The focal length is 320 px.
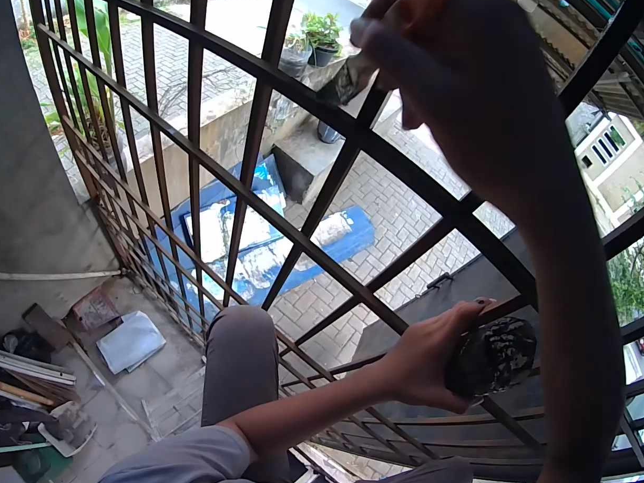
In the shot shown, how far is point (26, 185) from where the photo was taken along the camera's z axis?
2.639 ft

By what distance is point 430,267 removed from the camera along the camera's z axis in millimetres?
2963

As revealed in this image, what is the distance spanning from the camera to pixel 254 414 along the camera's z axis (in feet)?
1.354

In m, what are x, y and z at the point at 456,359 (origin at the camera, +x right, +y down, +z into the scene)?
(0.154, 0.130, 0.323)

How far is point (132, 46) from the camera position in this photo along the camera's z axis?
117.23 inches

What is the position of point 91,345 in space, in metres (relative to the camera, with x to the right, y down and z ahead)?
(-1.357, 0.647, 1.509)

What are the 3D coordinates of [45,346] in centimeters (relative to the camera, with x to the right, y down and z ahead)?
(-145.0, 58.4, 119.1)

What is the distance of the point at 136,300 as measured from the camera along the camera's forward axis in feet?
5.809

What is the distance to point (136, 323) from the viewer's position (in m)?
1.620

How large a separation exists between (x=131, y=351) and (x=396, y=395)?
1745mm

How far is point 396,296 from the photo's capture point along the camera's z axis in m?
2.712

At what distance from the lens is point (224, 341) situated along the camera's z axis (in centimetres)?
55.1

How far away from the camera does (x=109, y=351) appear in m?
1.495
